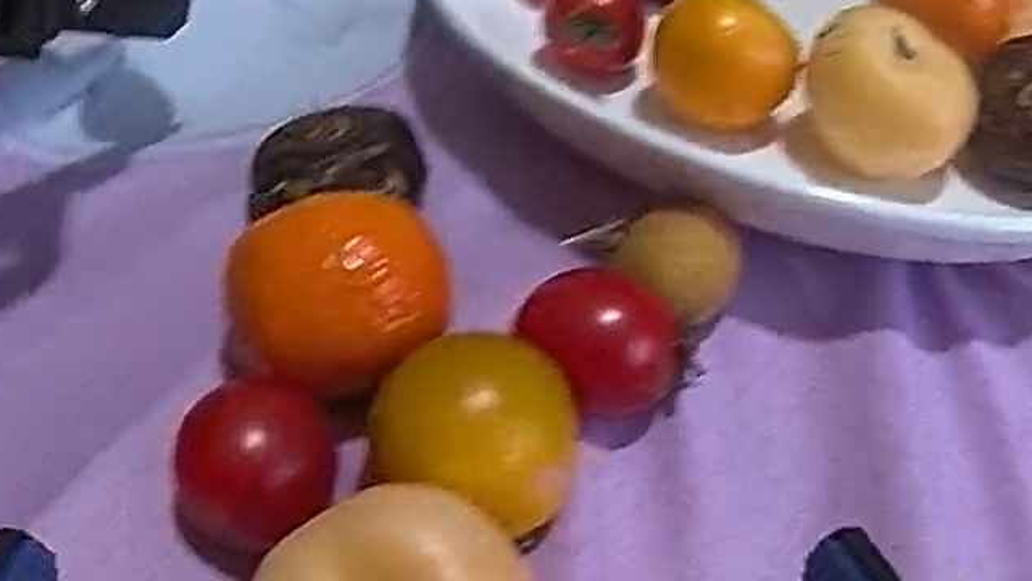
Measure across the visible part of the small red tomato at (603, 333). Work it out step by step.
True span ≈ 3.2 cm
Endpoints: (556, 276), (659, 402)
Span in pixels = √((659 - 556)² + (402 - 276)²) = 163 px
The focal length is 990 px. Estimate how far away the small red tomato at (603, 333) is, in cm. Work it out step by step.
Depth = focal length × true span / span in pixels = 990 × 3.2 / 163 = 19.4 cm
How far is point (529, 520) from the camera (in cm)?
16.6
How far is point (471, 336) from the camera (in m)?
0.178
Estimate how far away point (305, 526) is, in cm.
15.5
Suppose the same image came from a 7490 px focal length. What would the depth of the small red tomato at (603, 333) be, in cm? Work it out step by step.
Depth = focal length × true span / span in pixels = 7490 × 3.2 / 163 = 147.0 cm
